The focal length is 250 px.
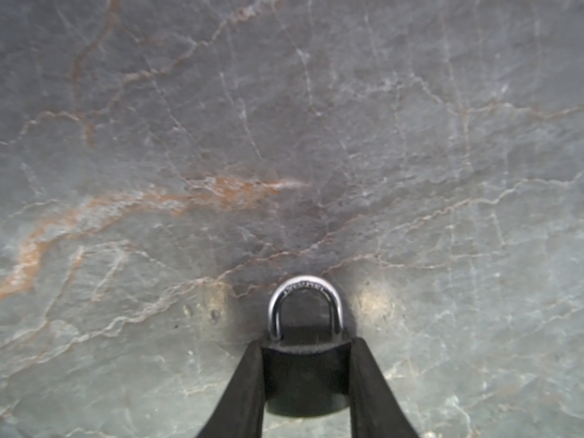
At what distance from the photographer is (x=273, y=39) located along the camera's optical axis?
0.244 feet

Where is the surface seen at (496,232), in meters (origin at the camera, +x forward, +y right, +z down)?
(0.088, 0.076, 0.005)

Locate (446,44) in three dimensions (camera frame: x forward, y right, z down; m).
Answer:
(0.074, 0.048, -0.051)

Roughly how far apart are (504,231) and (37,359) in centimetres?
18.4

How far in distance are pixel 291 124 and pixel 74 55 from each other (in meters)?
0.07

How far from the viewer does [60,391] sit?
10.3cm

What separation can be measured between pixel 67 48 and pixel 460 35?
0.12m

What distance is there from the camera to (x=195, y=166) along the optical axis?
0.08 m

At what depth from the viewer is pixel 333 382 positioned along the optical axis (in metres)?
0.08

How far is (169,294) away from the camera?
0.09m

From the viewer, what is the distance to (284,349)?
8.3 centimetres

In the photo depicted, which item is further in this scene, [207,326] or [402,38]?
[207,326]

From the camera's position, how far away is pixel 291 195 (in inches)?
3.35

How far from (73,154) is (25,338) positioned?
0.07 metres

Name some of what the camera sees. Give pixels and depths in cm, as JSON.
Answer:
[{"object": "padlock", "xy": [304, 373], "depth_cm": 8.2}, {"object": "counter", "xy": [440, 152], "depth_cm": 8.2}]

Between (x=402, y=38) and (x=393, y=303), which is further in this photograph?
(x=393, y=303)

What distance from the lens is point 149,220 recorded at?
8.7 centimetres
